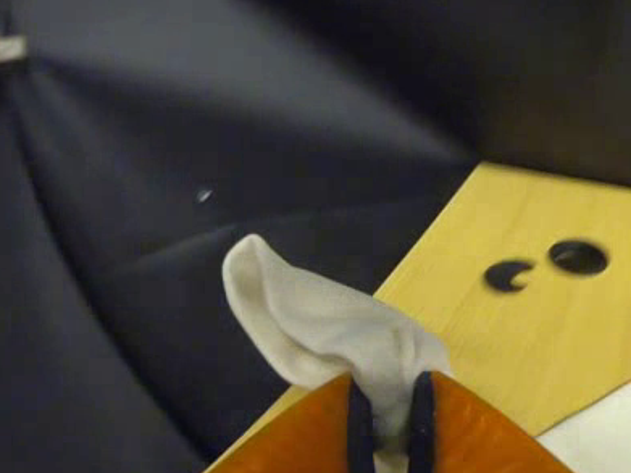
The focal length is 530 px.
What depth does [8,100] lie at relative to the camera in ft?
1.441

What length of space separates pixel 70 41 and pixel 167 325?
365 millimetres

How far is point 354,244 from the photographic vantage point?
1.925 feet

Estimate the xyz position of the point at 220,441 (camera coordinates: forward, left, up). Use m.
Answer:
(0.664, 0.140, -0.327)

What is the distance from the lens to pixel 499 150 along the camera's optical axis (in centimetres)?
49.6

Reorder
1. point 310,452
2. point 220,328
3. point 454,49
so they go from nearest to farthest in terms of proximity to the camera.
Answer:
point 310,452 < point 454,49 < point 220,328

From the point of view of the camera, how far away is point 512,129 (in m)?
0.460

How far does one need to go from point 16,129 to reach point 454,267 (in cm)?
44.4

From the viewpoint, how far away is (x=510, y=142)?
18.80 inches

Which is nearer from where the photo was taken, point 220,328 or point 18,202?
point 18,202

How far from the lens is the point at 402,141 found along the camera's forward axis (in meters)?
0.523

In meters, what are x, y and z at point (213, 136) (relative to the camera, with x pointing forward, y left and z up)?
(0.514, 0.106, 0.113)

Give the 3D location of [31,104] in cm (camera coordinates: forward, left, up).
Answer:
(45.2, 29.4, 13.5)

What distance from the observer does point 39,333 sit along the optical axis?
520mm

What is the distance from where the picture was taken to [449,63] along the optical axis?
0.423 meters

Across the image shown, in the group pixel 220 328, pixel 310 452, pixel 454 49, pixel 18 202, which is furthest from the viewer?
pixel 220 328

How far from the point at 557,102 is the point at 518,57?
6.1 cm

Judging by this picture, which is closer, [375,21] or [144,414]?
[375,21]

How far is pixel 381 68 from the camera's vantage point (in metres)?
0.461

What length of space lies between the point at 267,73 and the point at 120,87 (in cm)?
15.0

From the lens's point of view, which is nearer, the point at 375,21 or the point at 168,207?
the point at 375,21

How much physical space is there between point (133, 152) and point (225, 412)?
1.302 feet

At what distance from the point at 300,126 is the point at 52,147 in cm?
26.3
